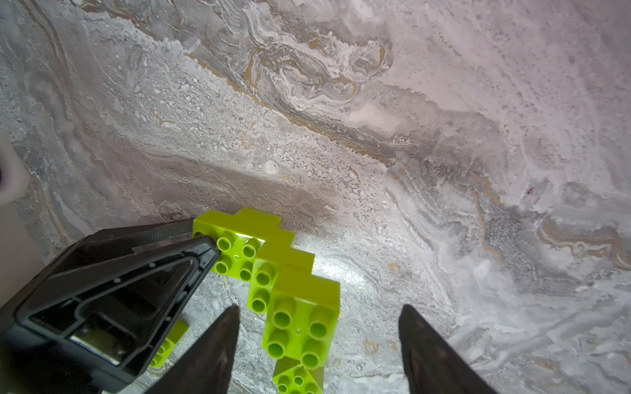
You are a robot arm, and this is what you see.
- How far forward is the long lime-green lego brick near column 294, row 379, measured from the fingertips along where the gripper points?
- 3.4 centimeters
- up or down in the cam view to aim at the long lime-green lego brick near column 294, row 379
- Down
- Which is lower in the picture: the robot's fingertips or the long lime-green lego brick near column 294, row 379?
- The long lime-green lego brick near column 294, row 379
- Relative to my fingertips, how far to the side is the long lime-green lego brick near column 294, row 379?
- Left 1.8 centimeters
